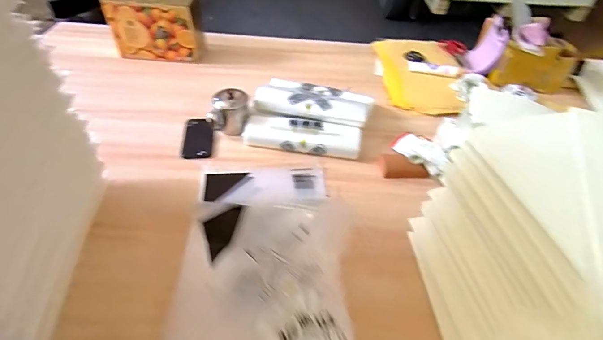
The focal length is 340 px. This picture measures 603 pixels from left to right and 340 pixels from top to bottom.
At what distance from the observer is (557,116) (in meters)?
0.48

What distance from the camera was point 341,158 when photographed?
0.83 m

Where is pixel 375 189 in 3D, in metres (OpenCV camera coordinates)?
(0.171, 0.044, 0.786)

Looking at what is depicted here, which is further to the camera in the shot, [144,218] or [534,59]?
[534,59]

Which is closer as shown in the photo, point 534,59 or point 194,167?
point 194,167

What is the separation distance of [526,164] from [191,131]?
717 millimetres

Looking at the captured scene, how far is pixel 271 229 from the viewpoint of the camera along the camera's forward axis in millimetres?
556

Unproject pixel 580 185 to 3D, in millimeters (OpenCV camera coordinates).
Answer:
(315, 17, 385)

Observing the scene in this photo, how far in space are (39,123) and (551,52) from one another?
1.21 metres

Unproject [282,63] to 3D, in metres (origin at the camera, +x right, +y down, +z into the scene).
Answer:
(-0.065, -0.357, 1.144)

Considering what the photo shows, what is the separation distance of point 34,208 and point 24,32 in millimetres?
244

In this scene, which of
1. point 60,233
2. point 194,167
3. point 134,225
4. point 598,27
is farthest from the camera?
point 598,27

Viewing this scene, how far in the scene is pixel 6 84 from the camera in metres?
0.43

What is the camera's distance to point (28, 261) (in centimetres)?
44.7

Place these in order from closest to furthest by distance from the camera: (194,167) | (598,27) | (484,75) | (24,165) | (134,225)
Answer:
(24,165) < (134,225) < (194,167) < (484,75) < (598,27)

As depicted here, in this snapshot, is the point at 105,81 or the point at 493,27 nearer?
the point at 105,81

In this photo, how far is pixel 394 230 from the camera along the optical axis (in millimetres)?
712

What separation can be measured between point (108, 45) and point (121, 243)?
2.413 ft

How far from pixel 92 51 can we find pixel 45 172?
0.70m

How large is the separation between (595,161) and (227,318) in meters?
0.55

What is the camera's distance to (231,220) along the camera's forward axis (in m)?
0.58

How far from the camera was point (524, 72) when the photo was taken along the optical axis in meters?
1.02

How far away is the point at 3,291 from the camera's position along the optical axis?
0.40 meters
